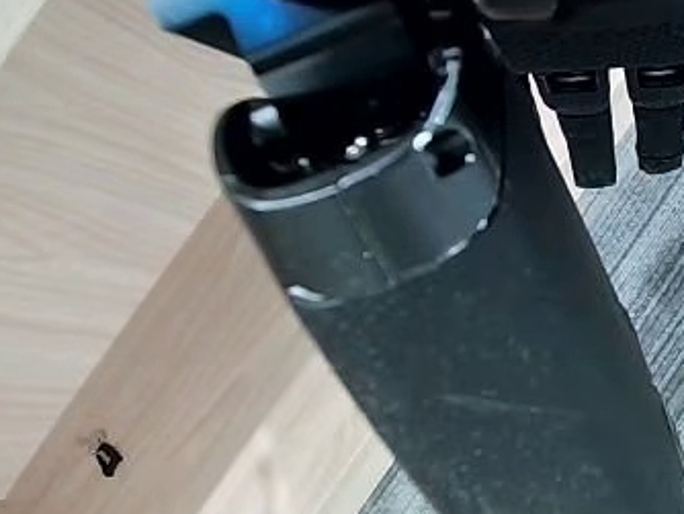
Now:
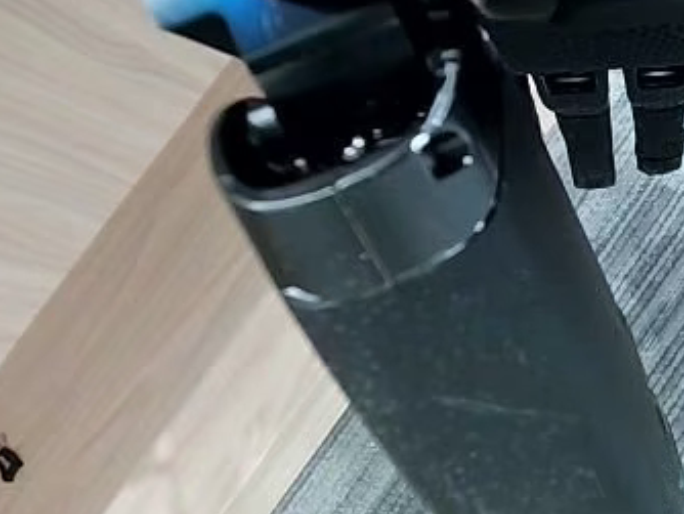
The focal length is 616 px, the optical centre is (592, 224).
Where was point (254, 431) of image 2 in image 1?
[349, 427]
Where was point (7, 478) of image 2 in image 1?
[107, 472]
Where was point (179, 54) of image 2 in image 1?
hidden
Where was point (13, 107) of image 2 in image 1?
[115, 112]
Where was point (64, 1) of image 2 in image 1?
hidden
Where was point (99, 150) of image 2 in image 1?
[192, 153]
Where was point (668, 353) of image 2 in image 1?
out of view
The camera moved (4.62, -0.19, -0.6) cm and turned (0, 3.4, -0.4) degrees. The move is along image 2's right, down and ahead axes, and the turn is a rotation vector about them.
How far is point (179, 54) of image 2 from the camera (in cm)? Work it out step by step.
In image 1: hidden, so can't triangulate
Depth by eye ≈ 68.7 cm
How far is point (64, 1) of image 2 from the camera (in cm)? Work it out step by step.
In image 1: hidden, so can't triangulate
Depth by eye ≈ 57.5 cm
